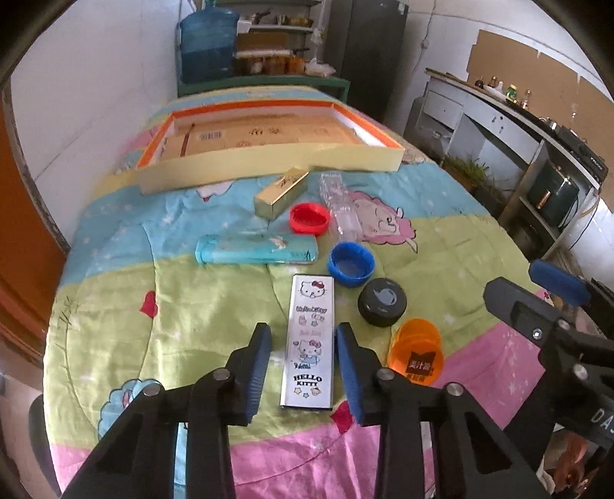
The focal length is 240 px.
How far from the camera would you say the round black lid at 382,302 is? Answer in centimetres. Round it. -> 13 cm
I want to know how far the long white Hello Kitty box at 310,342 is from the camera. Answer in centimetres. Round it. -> 12 cm
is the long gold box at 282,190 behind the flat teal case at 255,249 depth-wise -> yes
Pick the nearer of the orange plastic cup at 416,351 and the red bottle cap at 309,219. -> the orange plastic cup
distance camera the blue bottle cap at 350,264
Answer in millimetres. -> 161 mm
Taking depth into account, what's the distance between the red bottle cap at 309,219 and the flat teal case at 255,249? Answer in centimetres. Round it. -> 5 cm
